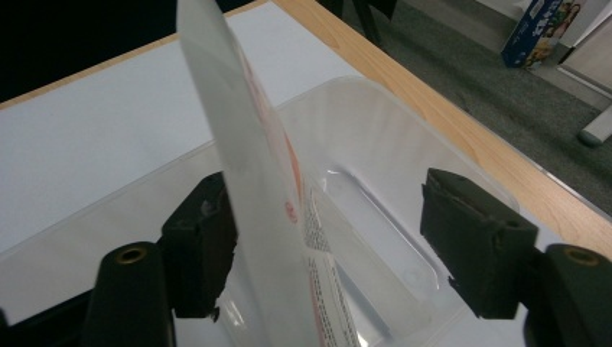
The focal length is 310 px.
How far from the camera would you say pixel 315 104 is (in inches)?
8.11

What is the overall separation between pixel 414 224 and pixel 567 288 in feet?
0.597

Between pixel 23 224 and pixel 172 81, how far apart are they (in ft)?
0.585

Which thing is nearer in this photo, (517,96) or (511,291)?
(511,291)

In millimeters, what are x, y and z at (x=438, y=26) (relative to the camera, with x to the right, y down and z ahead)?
(578, -638, 1360)

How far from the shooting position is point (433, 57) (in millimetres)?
1265

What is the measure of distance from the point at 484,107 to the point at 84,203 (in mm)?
1233

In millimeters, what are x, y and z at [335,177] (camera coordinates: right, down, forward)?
(25, 3, 264)

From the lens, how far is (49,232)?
5.83 inches

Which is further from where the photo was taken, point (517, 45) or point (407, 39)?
point (407, 39)

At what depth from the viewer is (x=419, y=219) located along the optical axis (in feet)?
0.731

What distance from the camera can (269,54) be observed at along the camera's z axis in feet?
1.145

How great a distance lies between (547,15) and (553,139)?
415 millimetres

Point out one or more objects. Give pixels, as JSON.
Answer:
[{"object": "packet", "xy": [253, 188]}]

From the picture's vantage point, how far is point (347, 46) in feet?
1.247

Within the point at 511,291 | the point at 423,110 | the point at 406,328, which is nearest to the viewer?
the point at 511,291

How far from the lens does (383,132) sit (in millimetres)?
210

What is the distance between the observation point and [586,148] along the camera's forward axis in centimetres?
103.6
